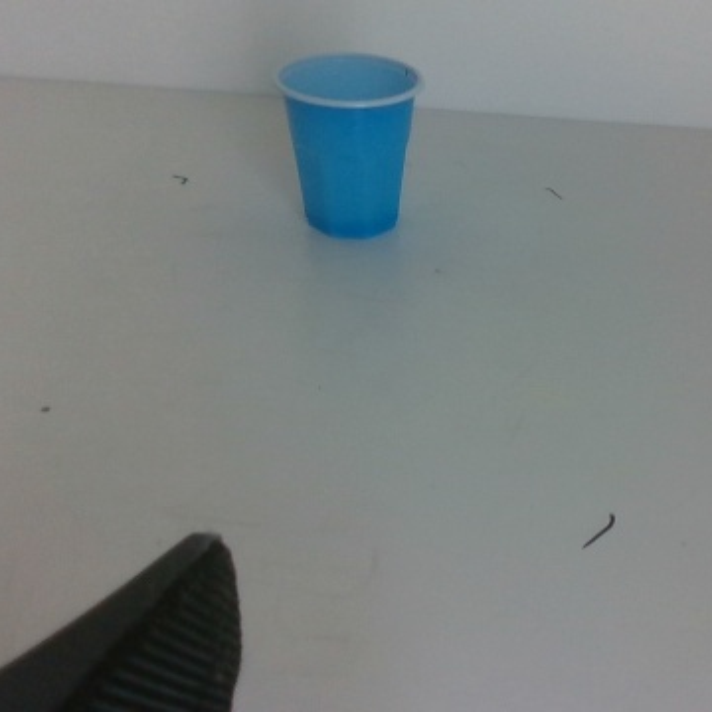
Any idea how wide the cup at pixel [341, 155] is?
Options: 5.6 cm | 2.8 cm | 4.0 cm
5.6 cm
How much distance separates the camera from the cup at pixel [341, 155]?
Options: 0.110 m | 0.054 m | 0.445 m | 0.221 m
0.445 m
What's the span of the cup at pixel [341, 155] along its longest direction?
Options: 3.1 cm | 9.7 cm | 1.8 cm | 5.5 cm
9.7 cm
